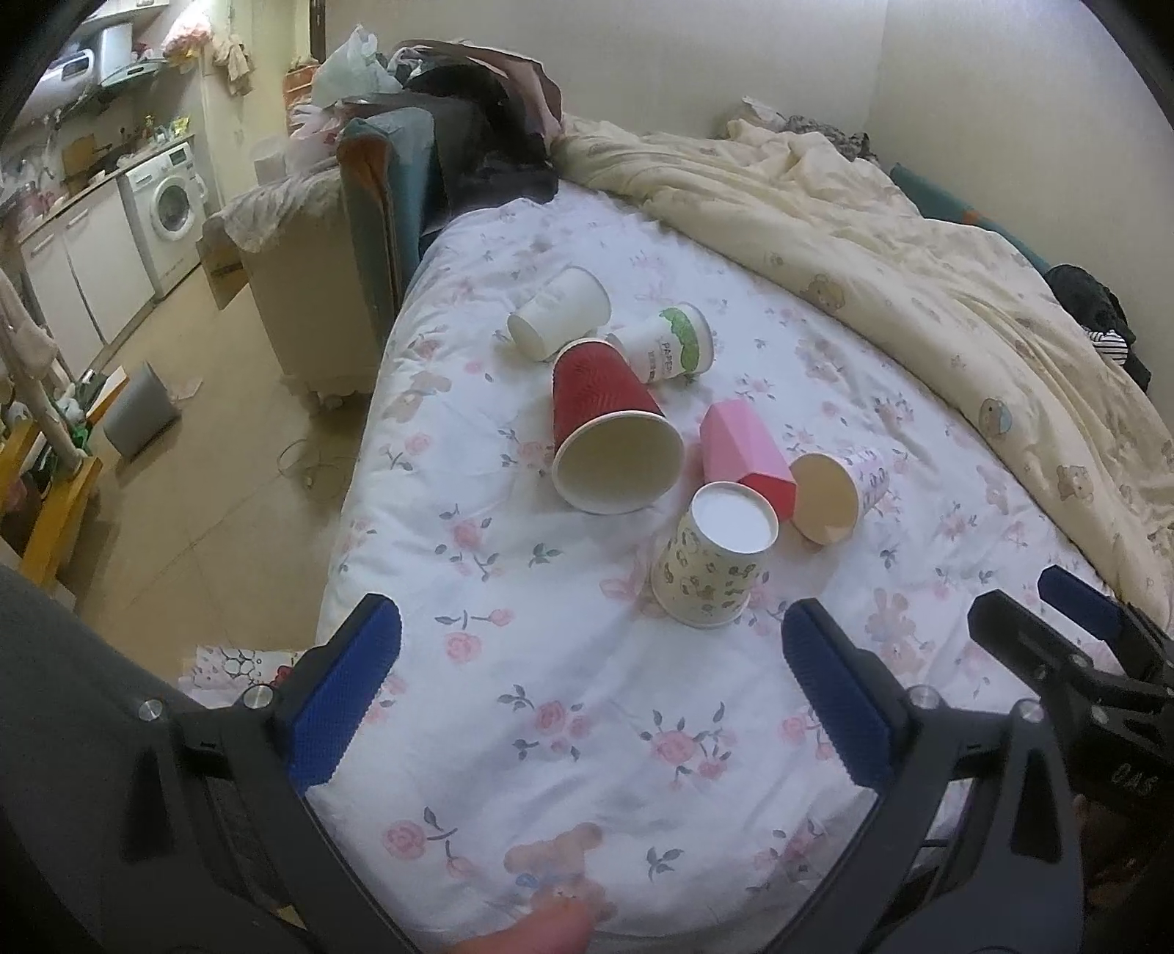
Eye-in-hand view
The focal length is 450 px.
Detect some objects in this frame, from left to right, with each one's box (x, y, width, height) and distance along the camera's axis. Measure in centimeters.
1. white plastic bag: [285, 105, 57, 69], 55.1 cm
2. white paper cup: [507, 266, 103, 96], 39.6 cm
3. red paper cup: [552, 340, 132, 174], 29.0 cm
4. white paper cup: [607, 303, 107, 81], 38.2 cm
5. patterned paper cup: [650, 482, 129, 146], 24.5 cm
6. red paper cup: [700, 398, 97, 124], 30.4 cm
7. patterned paper cup: [791, 449, 98, 96], 28.9 cm

